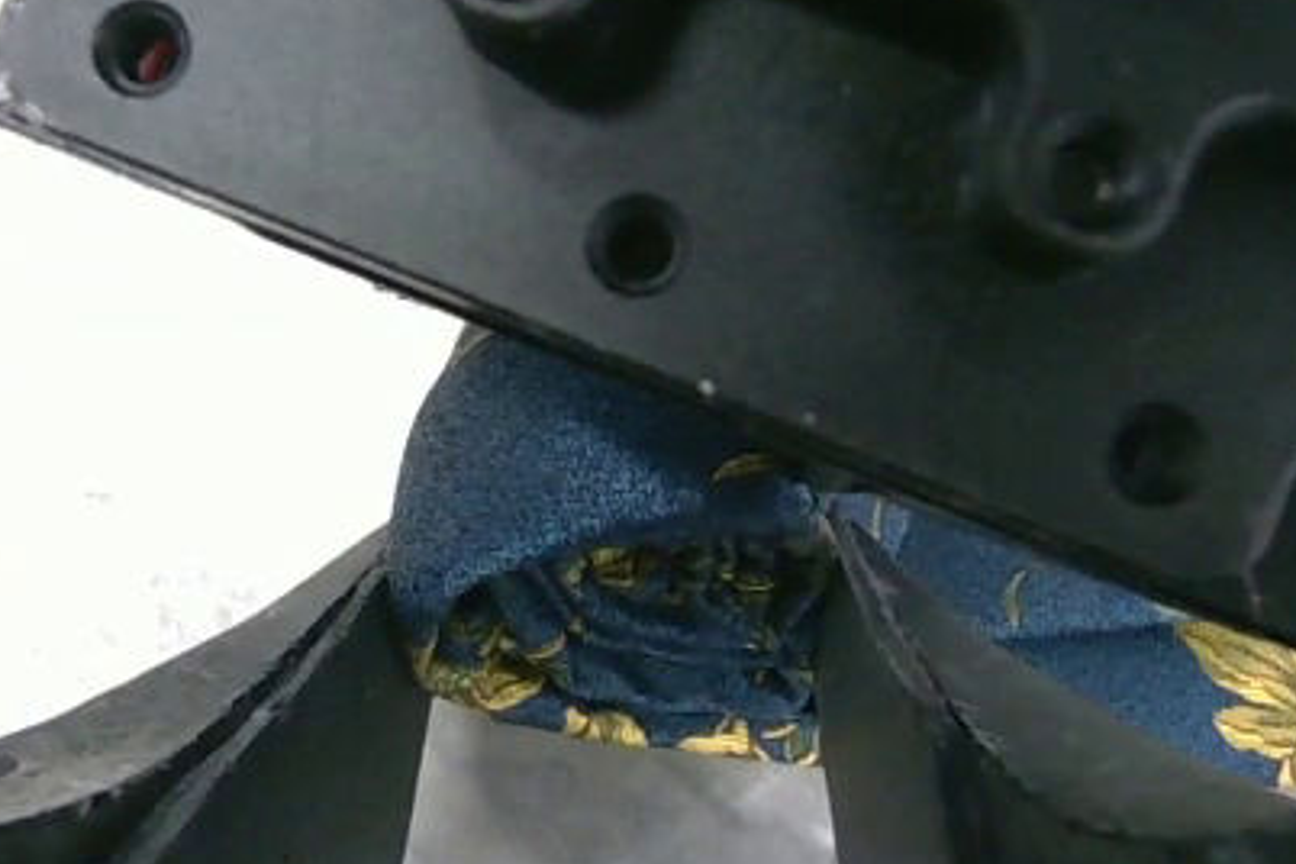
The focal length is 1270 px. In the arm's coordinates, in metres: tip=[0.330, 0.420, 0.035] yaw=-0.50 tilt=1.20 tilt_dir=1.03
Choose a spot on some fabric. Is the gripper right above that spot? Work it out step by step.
Fabric: pixel (575, 607)
Spot straight below the gripper: (626, 540)
Offset right in the image ≈ -0.006 m
Offset up in the image ≈ -0.010 m
Image right, in the arm's axes = (cos(yaw), sin(yaw)) = (cos(-0.50), sin(-0.50)) = (0.878, -0.479)
Image up, in the arm's axes = (-sin(yaw), cos(yaw)) = (0.479, 0.878)
Move = offset right × image right + offset up × image up = -0.006 × (0.878, -0.479) + (-0.010) × (0.479, 0.878) = (-0.010, -0.006) m
Target = tip + move = (0.330, 0.420) + (-0.010, -0.006) = (0.320, 0.414) m
Length of the move = √((-0.010)² + (-0.006)²) = 0.012 m
Lined up (within 0.02 m)? 0.012 < 0.02, so yes
